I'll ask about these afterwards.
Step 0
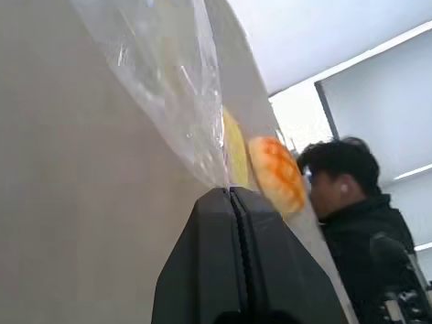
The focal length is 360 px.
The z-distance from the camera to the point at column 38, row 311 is ten centimetres.
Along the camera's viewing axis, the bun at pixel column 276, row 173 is thirty-five centimetres out.
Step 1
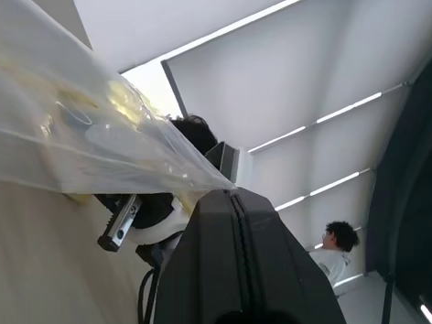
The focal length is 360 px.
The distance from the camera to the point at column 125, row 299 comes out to thirty-six centimetres.
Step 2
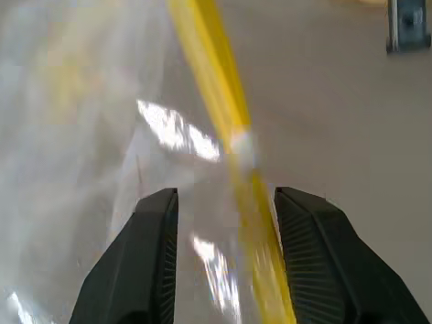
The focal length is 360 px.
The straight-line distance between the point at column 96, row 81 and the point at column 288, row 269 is nineteen centimetres.
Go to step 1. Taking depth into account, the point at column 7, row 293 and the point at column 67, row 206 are thirteen centimetres apart.
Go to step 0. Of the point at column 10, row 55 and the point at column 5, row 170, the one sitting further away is the point at column 10, row 55.
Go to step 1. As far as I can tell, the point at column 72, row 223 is thirty-two centimetres from the camera.
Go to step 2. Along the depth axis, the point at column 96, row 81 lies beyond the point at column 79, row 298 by seventeen centimetres.
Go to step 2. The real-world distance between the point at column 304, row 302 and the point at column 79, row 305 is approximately five centimetres.
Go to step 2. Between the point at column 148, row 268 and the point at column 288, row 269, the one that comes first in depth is the point at column 148, row 268.
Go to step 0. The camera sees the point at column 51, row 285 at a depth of ten centimetres.
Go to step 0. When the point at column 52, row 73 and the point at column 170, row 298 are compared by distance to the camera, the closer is the point at column 170, row 298.
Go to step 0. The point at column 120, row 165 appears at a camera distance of sixteen centimetres.
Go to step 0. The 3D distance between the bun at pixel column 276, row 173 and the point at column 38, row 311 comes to twenty-eight centimetres.
